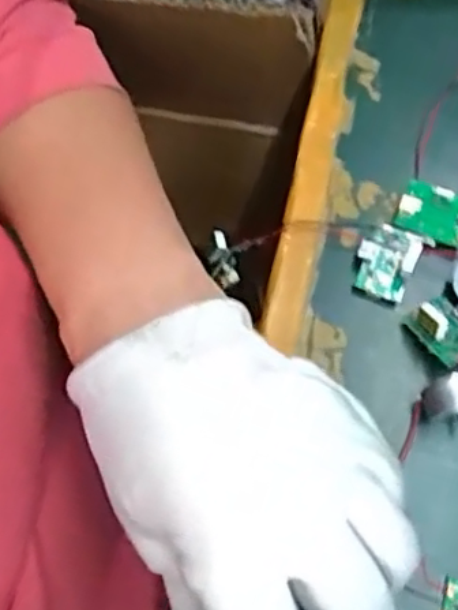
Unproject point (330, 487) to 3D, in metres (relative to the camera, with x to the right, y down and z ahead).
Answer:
(0.027, 0.049, 0.200)

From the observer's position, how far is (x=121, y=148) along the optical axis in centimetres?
28.8

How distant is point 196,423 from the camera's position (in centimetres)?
20.8

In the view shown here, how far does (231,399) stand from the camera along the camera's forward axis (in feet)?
0.691

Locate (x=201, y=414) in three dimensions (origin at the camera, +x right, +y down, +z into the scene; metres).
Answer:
(-0.008, 0.031, 0.209)

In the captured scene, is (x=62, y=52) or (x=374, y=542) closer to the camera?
(x=374, y=542)

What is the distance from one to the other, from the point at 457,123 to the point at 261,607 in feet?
0.798

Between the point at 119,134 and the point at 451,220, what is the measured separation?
13.7 cm

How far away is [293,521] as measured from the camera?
0.641 feet

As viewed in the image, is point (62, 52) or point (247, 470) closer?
point (247, 470)

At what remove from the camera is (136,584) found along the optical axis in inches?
12.99

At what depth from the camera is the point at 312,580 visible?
0.191m

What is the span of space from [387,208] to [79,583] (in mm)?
202

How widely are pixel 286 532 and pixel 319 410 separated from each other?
0.117ft

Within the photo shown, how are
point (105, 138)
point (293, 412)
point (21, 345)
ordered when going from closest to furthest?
point (293, 412), point (21, 345), point (105, 138)

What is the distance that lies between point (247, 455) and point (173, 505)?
2.4cm

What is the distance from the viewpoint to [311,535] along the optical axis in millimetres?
194

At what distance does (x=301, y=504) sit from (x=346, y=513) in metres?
0.012

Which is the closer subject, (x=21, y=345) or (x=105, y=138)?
(x=21, y=345)

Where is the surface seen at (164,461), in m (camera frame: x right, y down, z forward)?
(-0.017, 0.043, 0.204)

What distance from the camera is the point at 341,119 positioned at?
1.116 ft

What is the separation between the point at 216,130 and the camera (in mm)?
482

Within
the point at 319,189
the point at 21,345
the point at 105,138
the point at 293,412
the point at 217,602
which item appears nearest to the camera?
the point at 217,602
